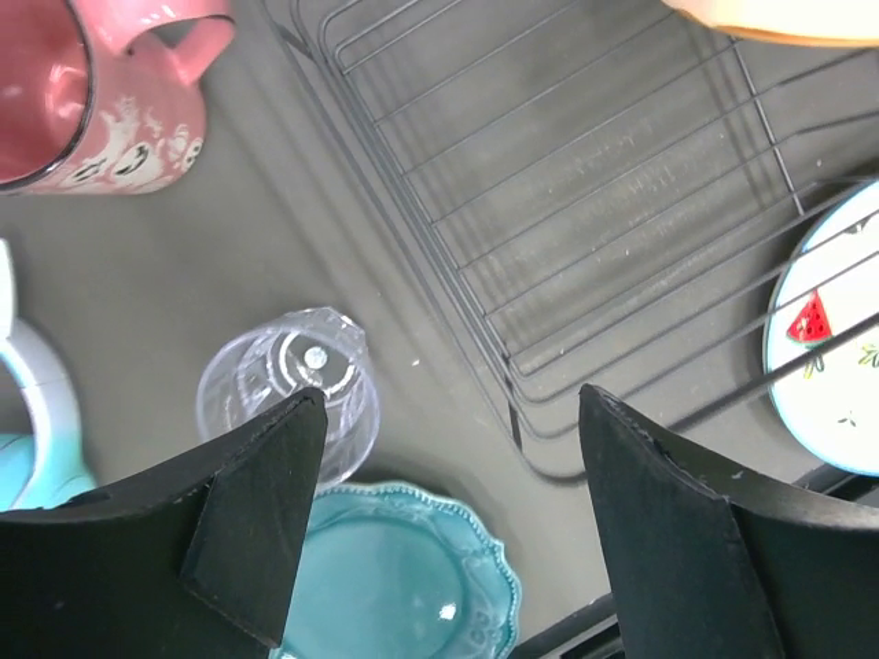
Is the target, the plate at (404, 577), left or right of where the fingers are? left
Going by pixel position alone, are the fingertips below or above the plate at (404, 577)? above
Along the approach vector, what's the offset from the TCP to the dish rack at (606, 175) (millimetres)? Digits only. 197
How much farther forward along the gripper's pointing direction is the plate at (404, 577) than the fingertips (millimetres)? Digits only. 25
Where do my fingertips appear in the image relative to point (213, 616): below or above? above
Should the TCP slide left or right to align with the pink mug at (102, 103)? left
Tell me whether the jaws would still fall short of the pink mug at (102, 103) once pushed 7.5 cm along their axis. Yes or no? yes
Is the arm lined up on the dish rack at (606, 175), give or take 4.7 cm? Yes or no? no
